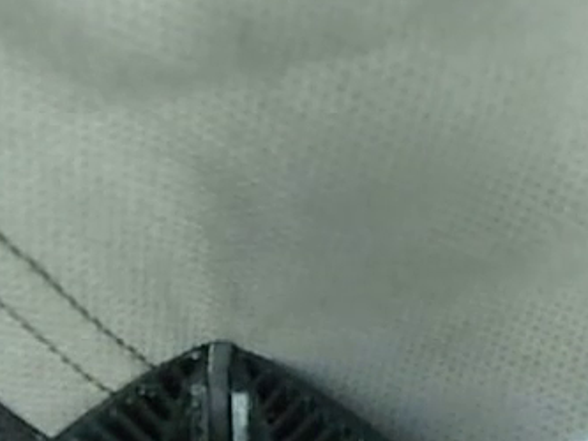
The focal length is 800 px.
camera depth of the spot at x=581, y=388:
0.146 meters.
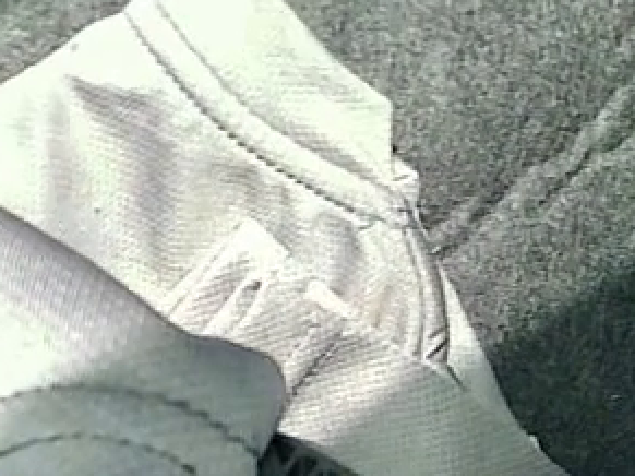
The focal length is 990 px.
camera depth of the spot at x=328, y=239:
0.211 meters.
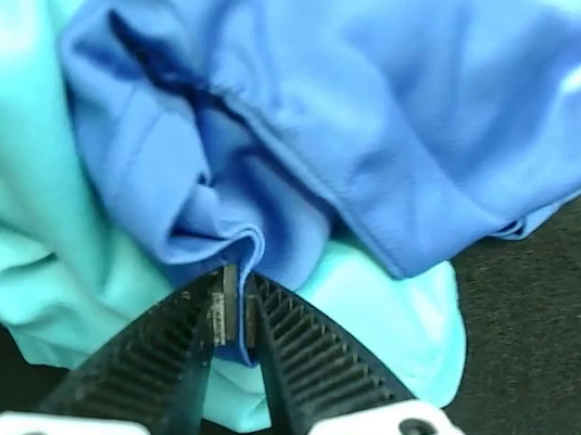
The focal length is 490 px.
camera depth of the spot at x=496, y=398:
0.194 meters.
